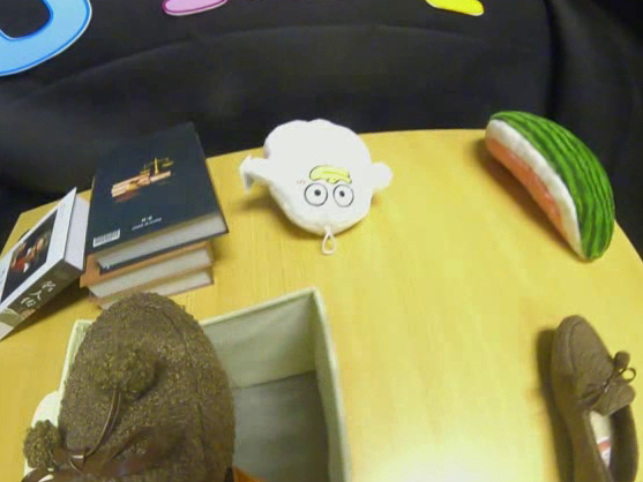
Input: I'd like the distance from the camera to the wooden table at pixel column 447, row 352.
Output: approx. 38.2 cm
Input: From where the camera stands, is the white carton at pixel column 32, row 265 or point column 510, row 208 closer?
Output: the white carton at pixel column 32, row 265
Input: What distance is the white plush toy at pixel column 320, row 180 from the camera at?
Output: approx. 45.9 cm
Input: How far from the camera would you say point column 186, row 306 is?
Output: approx. 43.8 cm
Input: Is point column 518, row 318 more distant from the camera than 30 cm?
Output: yes
